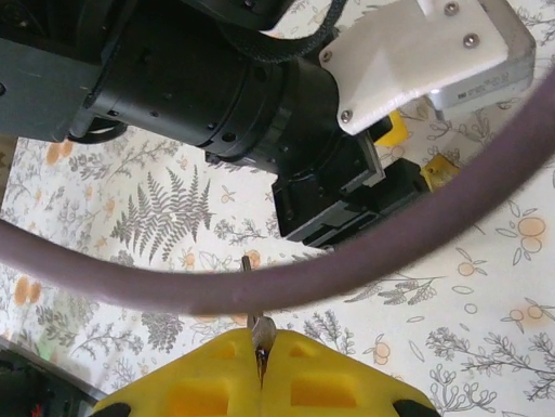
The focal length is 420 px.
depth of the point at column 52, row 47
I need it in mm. 116 mm
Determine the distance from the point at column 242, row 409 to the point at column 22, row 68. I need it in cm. 11.0 cm
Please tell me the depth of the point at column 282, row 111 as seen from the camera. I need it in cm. 17.4 cm
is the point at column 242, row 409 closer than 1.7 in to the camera no
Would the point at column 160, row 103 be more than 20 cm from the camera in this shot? no
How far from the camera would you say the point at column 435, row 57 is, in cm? 16.6 cm
